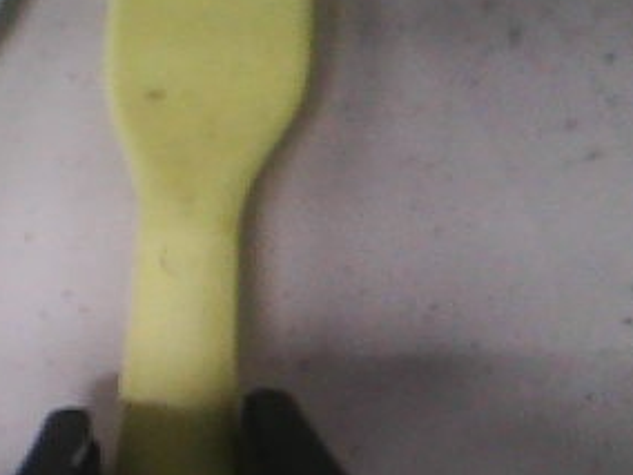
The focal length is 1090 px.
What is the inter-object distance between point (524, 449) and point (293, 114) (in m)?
0.049

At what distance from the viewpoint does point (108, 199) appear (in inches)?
5.38

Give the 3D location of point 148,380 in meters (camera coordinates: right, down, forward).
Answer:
(-0.018, 0.015, 0.117)

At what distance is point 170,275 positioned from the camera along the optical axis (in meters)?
0.122

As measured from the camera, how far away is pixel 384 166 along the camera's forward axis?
0.141 m

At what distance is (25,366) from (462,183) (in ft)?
0.194

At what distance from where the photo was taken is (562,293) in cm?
14.1

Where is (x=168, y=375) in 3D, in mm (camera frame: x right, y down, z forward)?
(-16, 15, 118)

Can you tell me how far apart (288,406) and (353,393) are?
0.94 inches

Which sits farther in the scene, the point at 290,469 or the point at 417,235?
the point at 417,235

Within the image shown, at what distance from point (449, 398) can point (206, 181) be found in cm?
4.0

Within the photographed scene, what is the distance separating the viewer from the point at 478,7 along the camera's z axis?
142 mm

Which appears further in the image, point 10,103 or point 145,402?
point 10,103

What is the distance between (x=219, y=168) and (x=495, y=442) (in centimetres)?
4.7

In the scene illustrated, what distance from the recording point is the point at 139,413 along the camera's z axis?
116 mm

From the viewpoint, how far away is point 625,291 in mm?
140

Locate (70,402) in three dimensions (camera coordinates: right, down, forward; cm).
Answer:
(-3.0, 2.0, 13.4)

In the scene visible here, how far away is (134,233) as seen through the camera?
0.447 ft

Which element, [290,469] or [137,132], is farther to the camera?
[137,132]

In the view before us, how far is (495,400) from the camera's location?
139 millimetres

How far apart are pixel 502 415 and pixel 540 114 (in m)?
0.037
